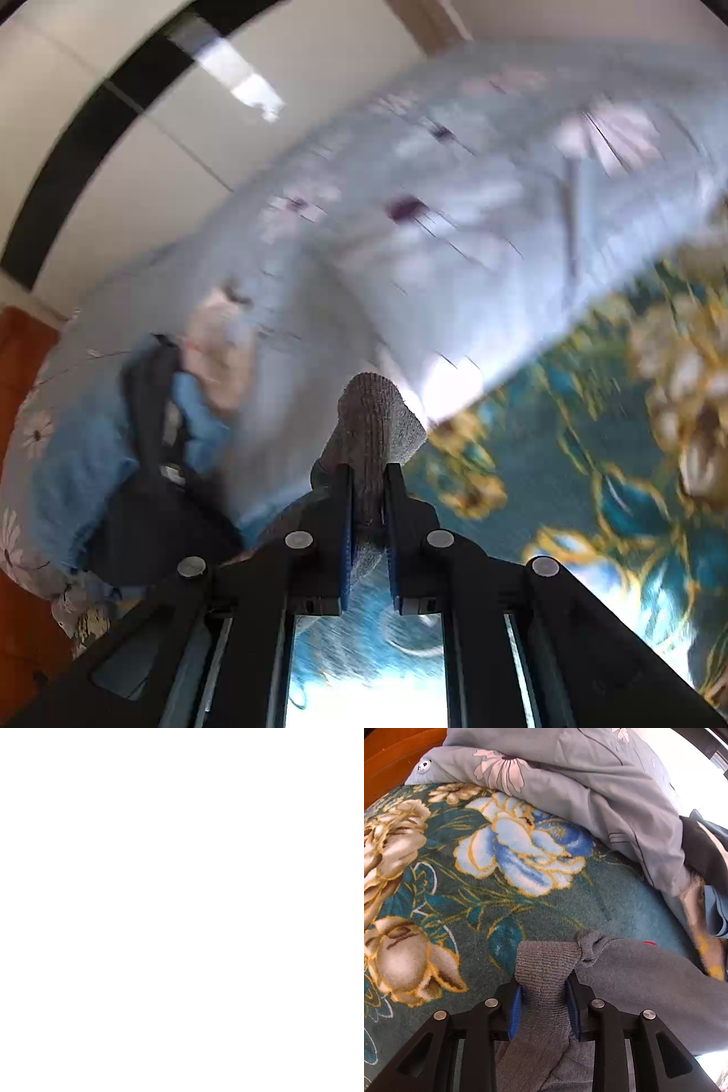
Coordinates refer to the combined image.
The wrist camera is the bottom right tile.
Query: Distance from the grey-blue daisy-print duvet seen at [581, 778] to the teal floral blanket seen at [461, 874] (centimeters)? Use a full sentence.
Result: From the teal floral blanket seen at [461, 874] to the grey-blue daisy-print duvet seen at [581, 778] it is 20.3 cm.
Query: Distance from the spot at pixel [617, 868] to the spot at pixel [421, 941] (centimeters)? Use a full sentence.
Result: From the spot at pixel [421, 941] to the spot at pixel [617, 868] it is 25.4 cm.
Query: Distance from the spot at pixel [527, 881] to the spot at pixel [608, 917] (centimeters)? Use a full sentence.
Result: From the spot at pixel [608, 917] to the spot at pixel [527, 881] it is 9.9 cm.
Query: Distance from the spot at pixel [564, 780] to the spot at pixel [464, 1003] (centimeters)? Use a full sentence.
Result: From the spot at pixel [464, 1003] to the spot at pixel [564, 780] it is 28.8 cm.
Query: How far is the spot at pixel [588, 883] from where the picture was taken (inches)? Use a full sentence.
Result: The distance from the camera to the spot at pixel [588, 883] is 7.9 in.
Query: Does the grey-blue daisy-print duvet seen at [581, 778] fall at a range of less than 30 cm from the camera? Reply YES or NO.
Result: YES.
